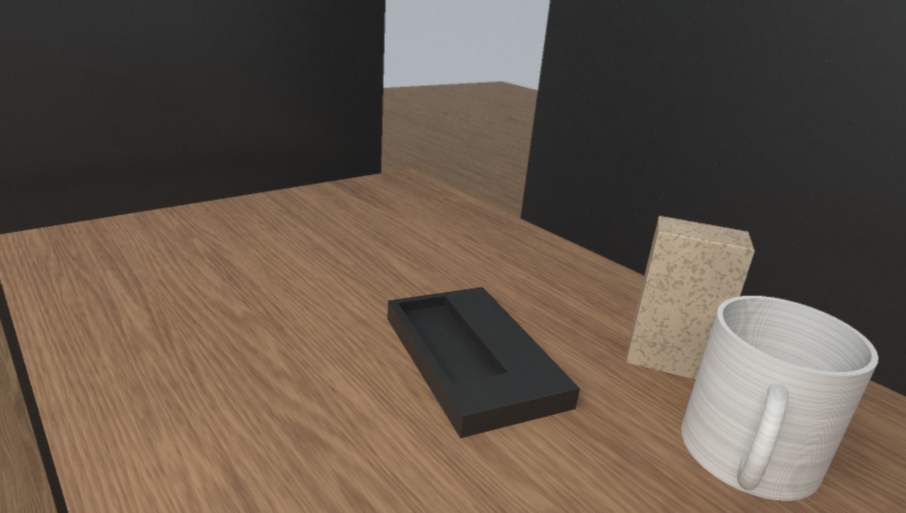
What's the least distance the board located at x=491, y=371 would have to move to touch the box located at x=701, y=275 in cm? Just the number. 6.9
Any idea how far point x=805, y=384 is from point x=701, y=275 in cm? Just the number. 11.5
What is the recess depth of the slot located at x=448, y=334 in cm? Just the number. 0.9
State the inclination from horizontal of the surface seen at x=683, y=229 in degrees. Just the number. 0
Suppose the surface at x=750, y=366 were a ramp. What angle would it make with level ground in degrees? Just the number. 90
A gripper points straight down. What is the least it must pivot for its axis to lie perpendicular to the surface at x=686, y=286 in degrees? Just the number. 90
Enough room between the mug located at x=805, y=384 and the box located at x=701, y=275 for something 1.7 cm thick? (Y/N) Y
